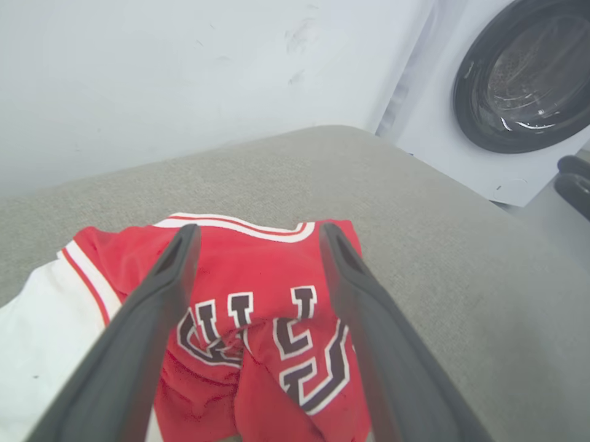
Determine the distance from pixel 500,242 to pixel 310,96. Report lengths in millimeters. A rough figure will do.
The vector from pixel 500,242 to pixel 310,96 has a length of 507 mm.
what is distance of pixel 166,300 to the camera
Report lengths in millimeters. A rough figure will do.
From where the picture was taken, pixel 166,300 is about 75 mm away.
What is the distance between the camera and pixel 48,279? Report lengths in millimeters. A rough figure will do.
Measured from the camera, pixel 48,279 is 197 mm away.
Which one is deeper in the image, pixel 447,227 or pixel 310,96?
Between pixel 310,96 and pixel 447,227, the one lying at greater depth is pixel 310,96.
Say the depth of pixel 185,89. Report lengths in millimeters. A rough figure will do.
Pixel 185,89 is at a depth of 499 mm.
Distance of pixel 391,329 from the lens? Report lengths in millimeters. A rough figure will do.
The depth of pixel 391,329 is 68 mm.
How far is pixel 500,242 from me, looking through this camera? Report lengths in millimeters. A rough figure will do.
The z-distance from the camera to pixel 500,242 is 397 mm.
